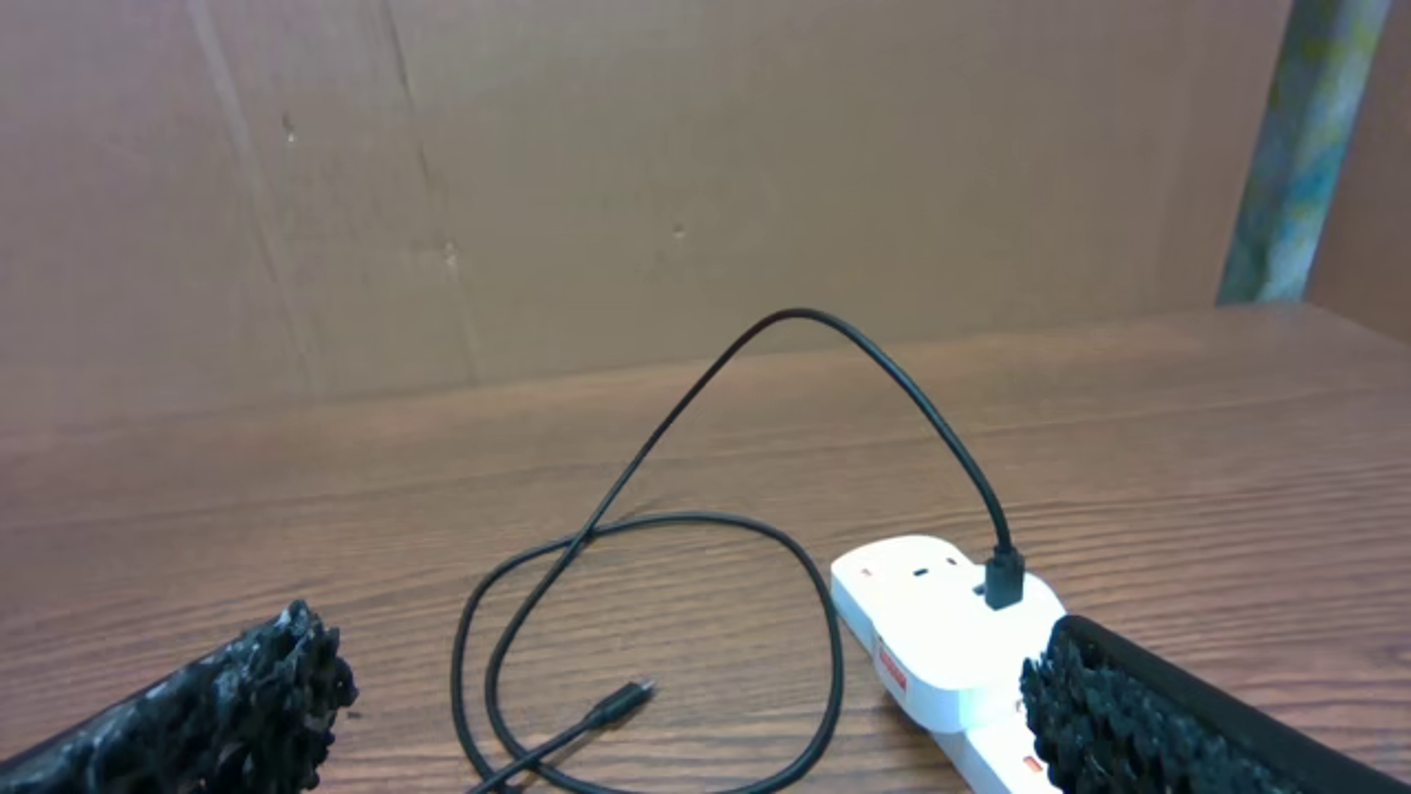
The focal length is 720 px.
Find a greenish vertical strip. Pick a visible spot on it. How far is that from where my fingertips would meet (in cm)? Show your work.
Where the fingertips would meet: at (697, 656), depth ~ 9.5 cm
Greenish vertical strip: at (1339, 56), depth ~ 56.0 cm
Forward = object depth - fingertip depth = 56.0 - 9.5 = 46.5 cm
Right of the fingertips ~ 50.5 cm
Down from the fingertips ~ -30.1 cm
Distance = sqrt(forward**2 + right**2 + down**2) = sqrt(46.5**2 + 50.5**2 + (-30.1)**2) = 75.0 cm
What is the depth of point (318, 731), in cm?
8.9
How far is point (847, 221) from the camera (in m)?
0.60
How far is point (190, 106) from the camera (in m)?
0.54
